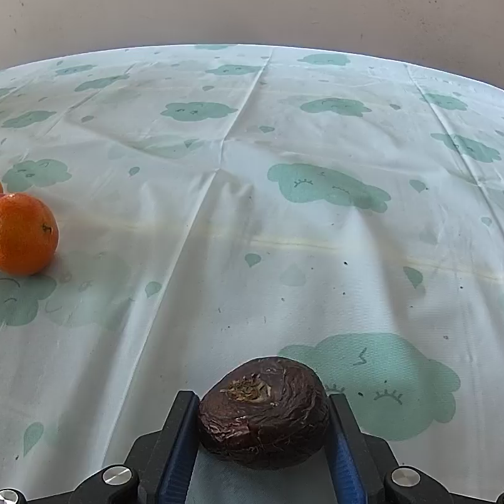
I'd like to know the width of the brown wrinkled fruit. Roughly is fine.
0.04 meters.
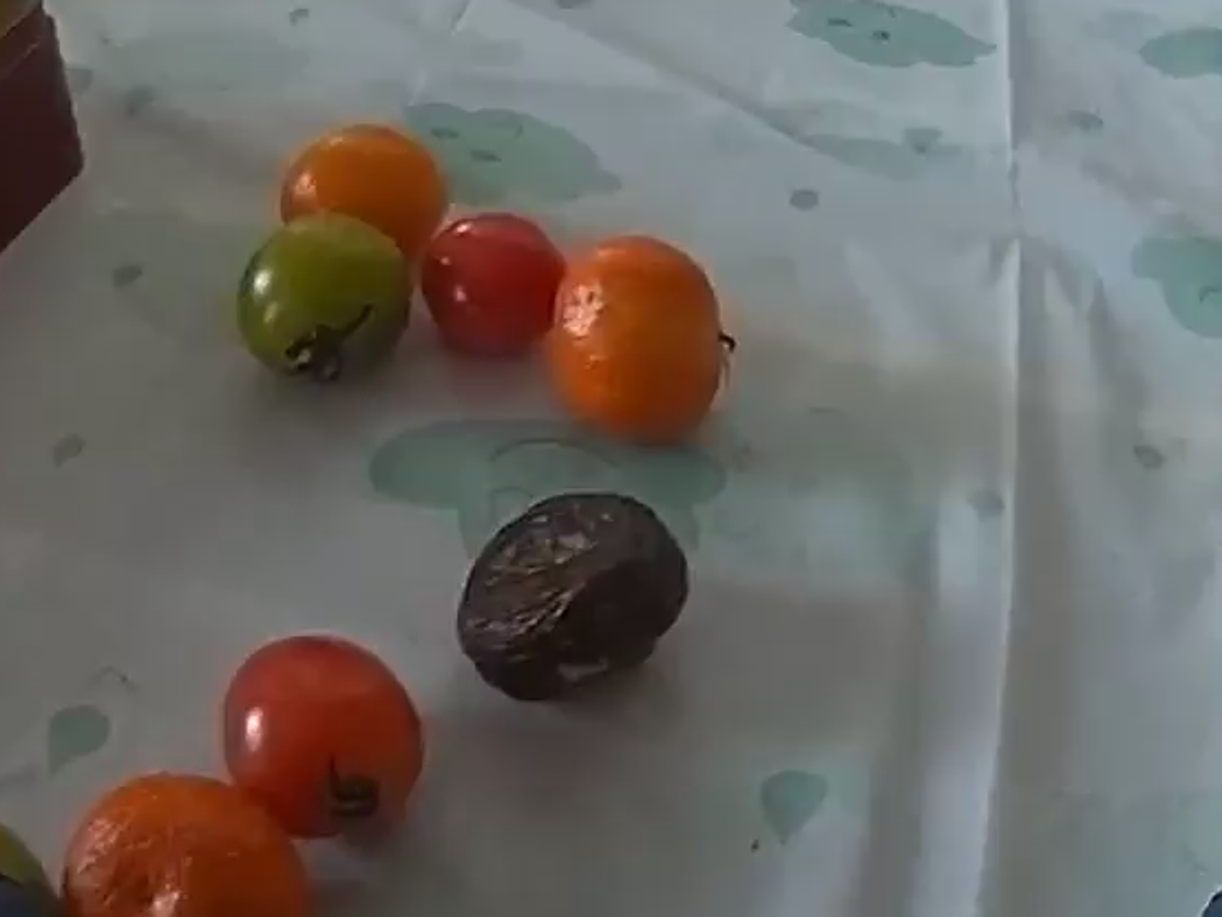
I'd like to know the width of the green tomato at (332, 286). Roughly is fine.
0.04 meters.
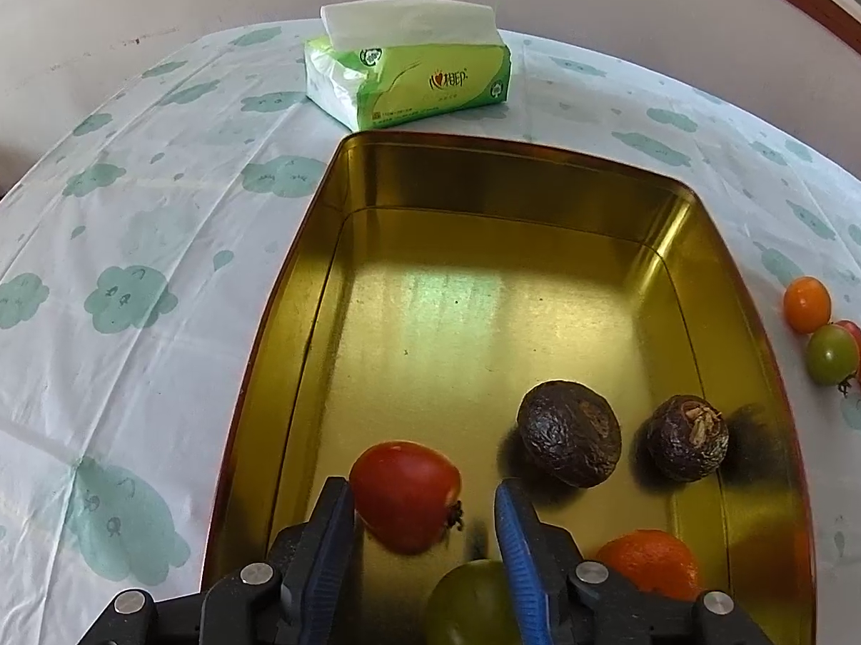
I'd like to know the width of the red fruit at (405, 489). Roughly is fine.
0.03 meters.
